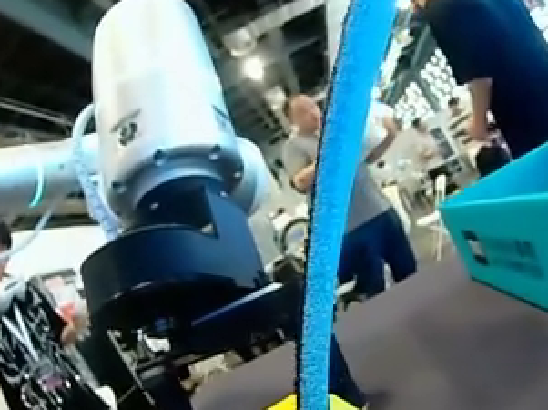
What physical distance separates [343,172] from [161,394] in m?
0.21

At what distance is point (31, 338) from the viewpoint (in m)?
1.23

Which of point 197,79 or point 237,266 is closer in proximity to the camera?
point 237,266

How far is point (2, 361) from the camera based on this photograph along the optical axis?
1105mm

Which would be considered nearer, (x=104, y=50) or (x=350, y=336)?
(x=104, y=50)

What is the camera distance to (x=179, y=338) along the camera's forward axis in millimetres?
209

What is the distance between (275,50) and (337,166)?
6.51 m

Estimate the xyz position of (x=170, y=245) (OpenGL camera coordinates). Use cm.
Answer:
(-4.4, -1.6, -15.9)

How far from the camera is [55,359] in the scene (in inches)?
49.79

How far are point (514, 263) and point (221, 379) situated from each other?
72.5 centimetres

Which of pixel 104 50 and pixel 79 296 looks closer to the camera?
pixel 104 50

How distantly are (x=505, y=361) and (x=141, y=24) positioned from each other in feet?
1.46

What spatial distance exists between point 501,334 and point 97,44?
498 mm

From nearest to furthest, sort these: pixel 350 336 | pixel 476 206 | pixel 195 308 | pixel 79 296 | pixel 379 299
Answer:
pixel 195 308 → pixel 476 206 → pixel 350 336 → pixel 379 299 → pixel 79 296

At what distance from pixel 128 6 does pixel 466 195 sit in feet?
1.90

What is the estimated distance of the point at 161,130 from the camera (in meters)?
0.22

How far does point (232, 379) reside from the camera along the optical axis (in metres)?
0.81

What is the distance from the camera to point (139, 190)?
0.725 ft

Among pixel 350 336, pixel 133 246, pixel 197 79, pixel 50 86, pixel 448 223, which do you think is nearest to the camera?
pixel 133 246

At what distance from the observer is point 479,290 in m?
0.52

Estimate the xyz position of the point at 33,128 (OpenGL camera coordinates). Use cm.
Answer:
(-346.3, 120.2, -468.2)

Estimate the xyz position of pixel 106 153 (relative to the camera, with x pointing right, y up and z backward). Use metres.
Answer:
(-0.107, 0.035, -0.229)

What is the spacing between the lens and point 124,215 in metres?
0.23
